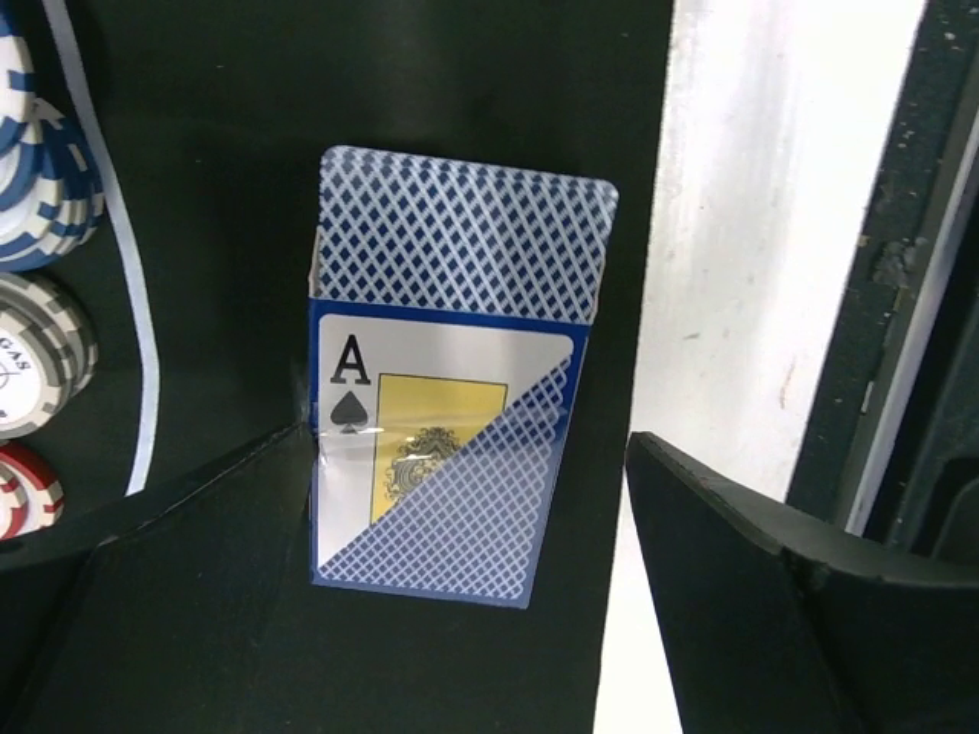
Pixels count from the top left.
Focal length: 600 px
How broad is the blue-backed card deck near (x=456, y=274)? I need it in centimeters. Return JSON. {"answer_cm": 6.4}
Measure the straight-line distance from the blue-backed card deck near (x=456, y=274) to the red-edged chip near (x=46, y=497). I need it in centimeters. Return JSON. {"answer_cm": 13.8}
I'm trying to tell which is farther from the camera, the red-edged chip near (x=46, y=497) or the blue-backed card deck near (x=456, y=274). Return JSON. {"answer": "red-edged chip"}
